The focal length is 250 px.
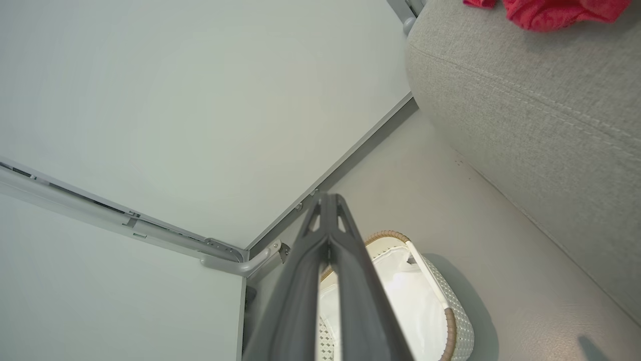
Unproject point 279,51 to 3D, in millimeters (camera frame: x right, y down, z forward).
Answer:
(-98, -315, 596)

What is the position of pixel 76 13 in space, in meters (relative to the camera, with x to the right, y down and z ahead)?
(-0.512, -0.354, 0.484)

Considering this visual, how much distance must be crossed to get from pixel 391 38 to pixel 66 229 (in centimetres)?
97.2

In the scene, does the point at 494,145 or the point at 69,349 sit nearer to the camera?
the point at 494,145

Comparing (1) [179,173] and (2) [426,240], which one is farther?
(1) [179,173]

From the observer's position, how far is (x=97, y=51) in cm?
53.4

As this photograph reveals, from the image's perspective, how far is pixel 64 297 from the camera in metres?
0.528

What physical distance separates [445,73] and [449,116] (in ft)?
0.173

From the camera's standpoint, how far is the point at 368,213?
0.709 m

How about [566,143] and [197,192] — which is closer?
[566,143]

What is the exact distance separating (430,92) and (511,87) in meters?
0.133

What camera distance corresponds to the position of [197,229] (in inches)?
35.99

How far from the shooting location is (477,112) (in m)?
0.251

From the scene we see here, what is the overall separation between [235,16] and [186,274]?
73.7 cm

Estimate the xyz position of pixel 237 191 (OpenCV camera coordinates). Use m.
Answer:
(-0.277, 0.038, 0.836)

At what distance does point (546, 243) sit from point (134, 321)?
0.892 m

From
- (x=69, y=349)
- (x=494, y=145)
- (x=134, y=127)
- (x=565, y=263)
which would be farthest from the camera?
(x=134, y=127)

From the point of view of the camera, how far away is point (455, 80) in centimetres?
27.3

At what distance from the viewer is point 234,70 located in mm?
608

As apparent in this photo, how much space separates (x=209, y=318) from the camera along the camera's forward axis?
732 mm

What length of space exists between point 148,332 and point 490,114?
0.832 meters

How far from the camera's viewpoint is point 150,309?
640 millimetres

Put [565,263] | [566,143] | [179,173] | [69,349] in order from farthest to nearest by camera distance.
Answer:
[179,173] > [69,349] > [565,263] > [566,143]
